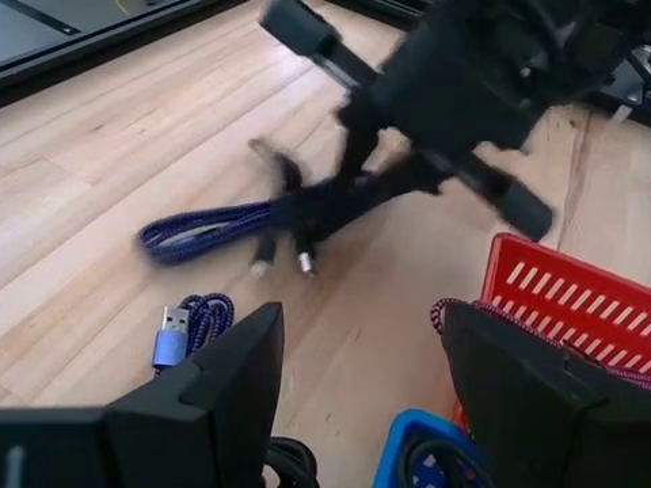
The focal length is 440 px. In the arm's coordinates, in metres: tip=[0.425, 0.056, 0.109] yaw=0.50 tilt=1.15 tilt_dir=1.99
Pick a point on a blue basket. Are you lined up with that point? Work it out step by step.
Blue basket: at (412, 422)
Going straight down, the gripper lands at: (318, 442)
Gap right in the image ≈ 0.029 m
Gap up in the image ≈ 0.001 m
Image right, in the arm's axes = (cos(yaw), sin(yaw)) = (cos(0.50), sin(0.50)) = (0.878, 0.479)
Image up, in the arm's axes = (-sin(yaw), cos(yaw)) = (-0.479, 0.878)
Move = gap right × image right + gap up × image up = 0.029 × (0.878, 0.479) + 0.001 × (-0.479, 0.878) = (0.025, 0.015) m
Target = tip + move = (0.425, 0.056) + (0.025, 0.015) = (0.450, 0.071) m
Length of the move = √(0.025² + 0.015²) = 0.029 m
Lined up (within 0.02 m)? 0.029 ≥ 0.02, so no
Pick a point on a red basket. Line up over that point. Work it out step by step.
Red basket: at (642, 331)
Going straight down, the gripper lands at: (318, 442)
Gap right in the image ≈ 0.165 m
Gap up in the image ≈ 0.064 m
Image right, in the arm's axes = (cos(yaw), sin(yaw)) = (cos(0.50), sin(0.50)) = (0.878, 0.479)
Image up, in the arm's axes = (-sin(yaw), cos(yaw)) = (-0.479, 0.878)
Move = gap right × image right + gap up × image up = 0.165 × (0.878, 0.479) + 0.064 × (-0.479, 0.878) = (0.114, 0.135) m
Target = tip + move = (0.425, 0.056) + (0.114, 0.135) = (0.539, 0.191) m
Length of the move = √(0.114² + 0.135²) = 0.177 m
Lined up before the move (within 0.02 m)? 0.177 ≥ 0.02, so no
